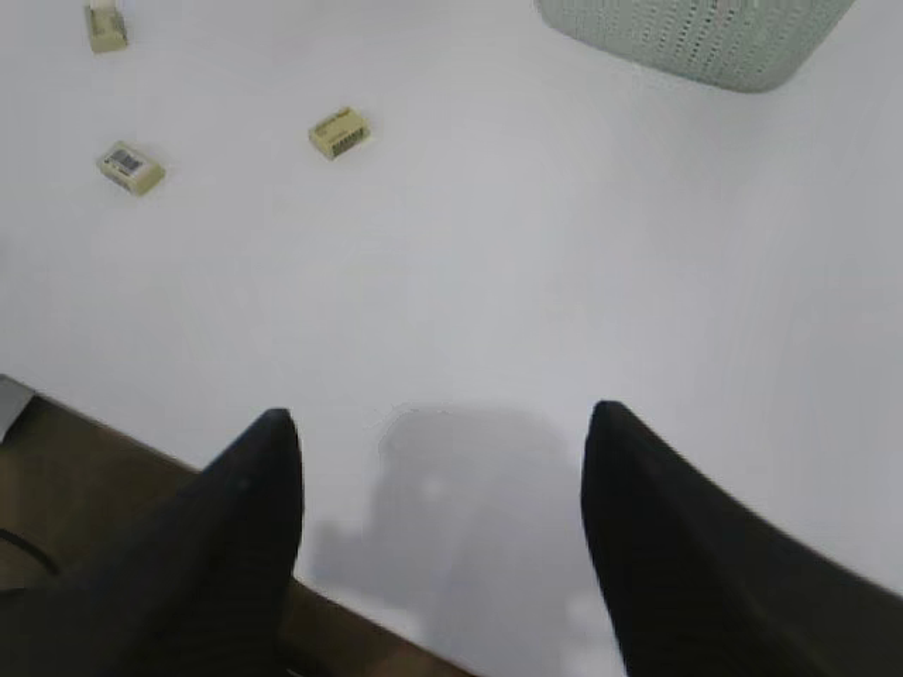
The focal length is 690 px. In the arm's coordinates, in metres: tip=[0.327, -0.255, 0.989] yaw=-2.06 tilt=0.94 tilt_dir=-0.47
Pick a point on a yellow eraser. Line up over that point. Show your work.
Yellow eraser: at (343, 130)
Where the gripper would land: (450, 604)
Offset right in the picture ~ -0.061 m
Offset up in the picture ~ 0.267 m
Picture right, in the arm's axes = (cos(yaw), sin(yaw)) = (cos(-2.06), sin(-2.06)) = (-0.470, -0.883)
Picture up, in the arm's axes = (-sin(yaw), cos(yaw)) = (0.883, -0.470)
Move = offset right * picture right + offset up * picture up = -0.061 * (-0.470, -0.883) + 0.267 * (0.883, -0.470) = (0.264, -0.072) m
New position = tip + move = (0.327, -0.255) + (0.264, -0.072) = (0.591, -0.327) m
Distance to move = sqrt(0.264**2 + (-0.072)**2) = 0.274 m
Lined up already (within 0.02 m)? 0.274 >= 0.02, so no
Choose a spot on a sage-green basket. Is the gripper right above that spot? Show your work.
Sage-green basket: at (744, 45)
Where the gripper would land: (450, 604)
Offset right in the picture ~ 0.188 m
Offset up in the picture ~ 0.318 m
Picture right, in the arm's axes = (cos(yaw), sin(yaw)) = (cos(-2.06), sin(-2.06)) = (-0.470, -0.883)
Picture up, in the arm's axes = (-sin(yaw), cos(yaw)) = (0.883, -0.470)
Move = offset right * picture right + offset up * picture up = 0.188 * (-0.470, -0.883) + 0.318 * (0.883, -0.470) = (0.192, -0.315) m
New position = tip + move = (0.327, -0.255) + (0.192, -0.315) = (0.519, -0.570) m
Distance to move = sqrt(0.192**2 + (-0.315)**2) = 0.369 m
Lined up (within 0.02 m)? 0.369 >= 0.02, so no
